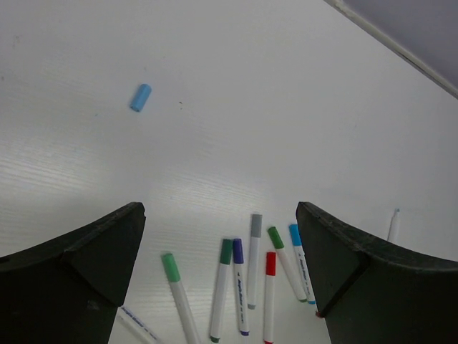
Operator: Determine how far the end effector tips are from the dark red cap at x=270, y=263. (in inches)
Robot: The gap between the jaw tips and the dark red cap at x=270, y=263 is about 10.1 inches.
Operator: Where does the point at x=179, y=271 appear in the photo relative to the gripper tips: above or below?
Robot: In the photo, the point at x=179, y=271 is below the gripper tips.
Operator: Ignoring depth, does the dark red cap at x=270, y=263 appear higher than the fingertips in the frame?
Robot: No.
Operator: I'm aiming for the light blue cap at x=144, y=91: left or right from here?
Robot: The side of the gripper that the light blue cap at x=144, y=91 is on is the left.
